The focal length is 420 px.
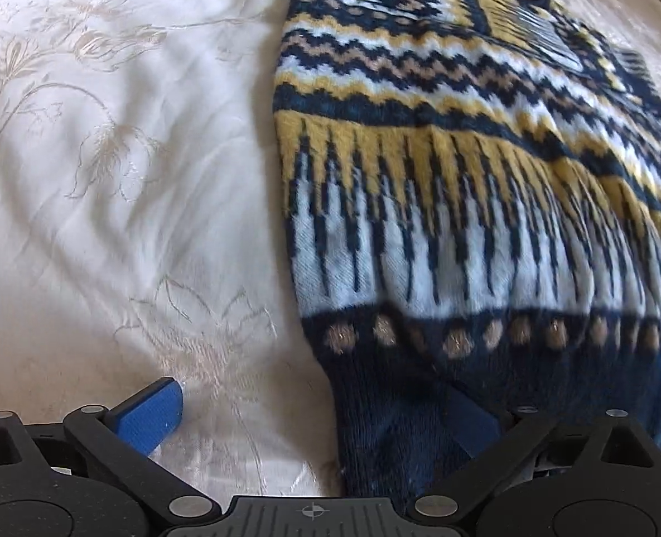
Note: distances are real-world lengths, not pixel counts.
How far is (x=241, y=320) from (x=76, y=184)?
0.277 ft

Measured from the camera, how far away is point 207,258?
134 mm

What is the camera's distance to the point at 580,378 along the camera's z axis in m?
0.14

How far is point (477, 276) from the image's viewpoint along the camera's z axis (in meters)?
0.14

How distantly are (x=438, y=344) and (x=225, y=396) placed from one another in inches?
2.83

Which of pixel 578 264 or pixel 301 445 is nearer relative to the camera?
pixel 301 445

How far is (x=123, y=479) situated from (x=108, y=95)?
0.16 metres

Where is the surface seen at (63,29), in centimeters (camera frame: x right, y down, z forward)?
(-14.9, -13.9, 17.1)

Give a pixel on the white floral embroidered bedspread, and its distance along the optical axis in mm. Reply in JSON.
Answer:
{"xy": [66, 168], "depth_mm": 136}

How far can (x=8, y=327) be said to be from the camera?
0.11 metres

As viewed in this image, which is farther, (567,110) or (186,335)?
(567,110)

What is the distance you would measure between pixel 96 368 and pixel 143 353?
0.02m

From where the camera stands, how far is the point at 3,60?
142mm

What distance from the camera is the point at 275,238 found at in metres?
0.14

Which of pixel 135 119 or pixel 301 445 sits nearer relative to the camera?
pixel 301 445

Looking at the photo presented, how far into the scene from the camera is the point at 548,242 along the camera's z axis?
15.2 centimetres

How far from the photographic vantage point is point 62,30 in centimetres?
17.0

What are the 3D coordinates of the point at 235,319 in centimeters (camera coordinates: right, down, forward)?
(-3.1, 1.7, 13.3)

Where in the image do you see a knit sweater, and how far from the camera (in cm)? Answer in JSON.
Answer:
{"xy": [457, 185], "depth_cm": 15.8}
